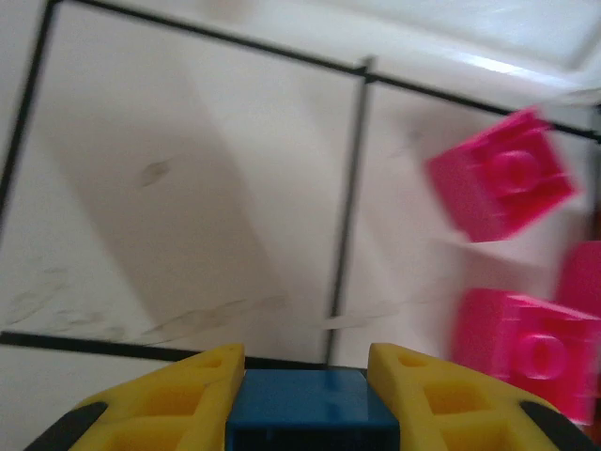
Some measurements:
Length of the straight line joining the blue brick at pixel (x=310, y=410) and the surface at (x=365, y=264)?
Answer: Close to 6.0 centimeters.
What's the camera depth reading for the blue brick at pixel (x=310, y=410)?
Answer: The camera is 7.1 centimeters from the blue brick at pixel (x=310, y=410).
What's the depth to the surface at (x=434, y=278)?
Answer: Close to 12.7 centimeters.
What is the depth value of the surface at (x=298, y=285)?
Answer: 11.7 centimeters from the camera.
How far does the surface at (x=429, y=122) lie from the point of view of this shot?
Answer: The depth is 13.2 centimeters.
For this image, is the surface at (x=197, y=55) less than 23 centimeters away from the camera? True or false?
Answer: true
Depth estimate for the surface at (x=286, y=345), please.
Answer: Roughly 11.5 centimeters.
